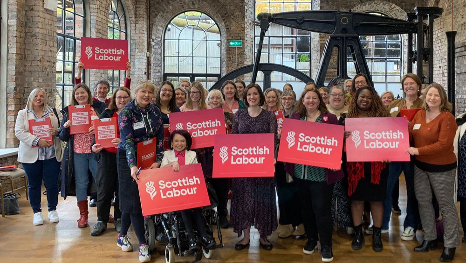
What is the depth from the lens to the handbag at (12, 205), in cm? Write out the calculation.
Edges: (11, 193), (11, 215)
Real size parallel to the image plane ≈ 26.7 cm
Apparent size = 215 − 193 = 22 px
Focal length ≈ 390 px
Depth = focal length × real size ÷ apparent size = 390 × 26.7 ÷ 22 = 473.3 cm
